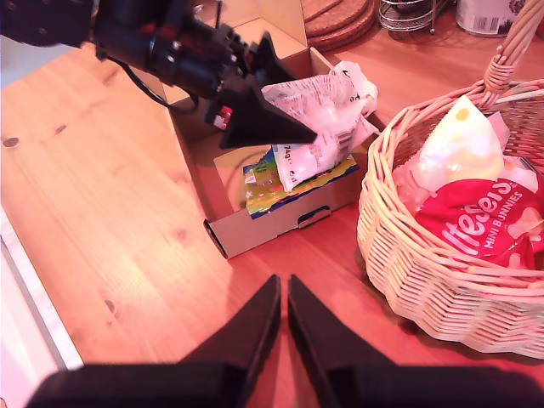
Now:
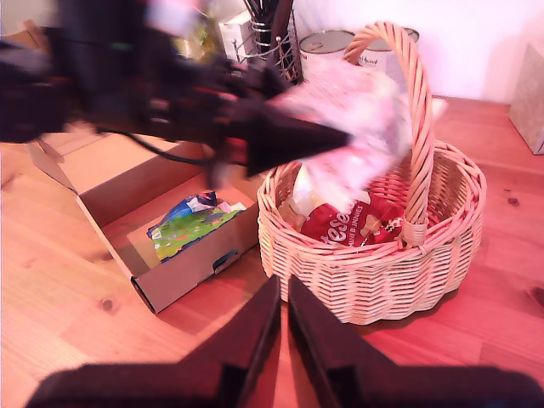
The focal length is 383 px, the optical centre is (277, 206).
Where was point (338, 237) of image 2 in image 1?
[473, 229]
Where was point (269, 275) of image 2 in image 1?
[364, 256]
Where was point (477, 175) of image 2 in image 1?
out of view
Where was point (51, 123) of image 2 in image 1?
moved
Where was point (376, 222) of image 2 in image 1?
[538, 221]
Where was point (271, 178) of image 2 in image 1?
[393, 129]
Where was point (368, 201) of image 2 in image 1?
[533, 188]
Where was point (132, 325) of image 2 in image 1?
[201, 264]
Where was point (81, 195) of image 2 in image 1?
[170, 107]
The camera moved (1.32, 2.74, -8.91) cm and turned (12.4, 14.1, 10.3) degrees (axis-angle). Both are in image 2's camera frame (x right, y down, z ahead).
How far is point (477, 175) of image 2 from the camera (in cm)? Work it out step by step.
Same point in image 1: out of view, so can't triangulate
Estimated depth ≈ 34.5 cm
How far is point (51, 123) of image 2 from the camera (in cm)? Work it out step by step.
Same point in image 1: it moved, so can't triangulate
Estimated depth ≈ 25.1 cm
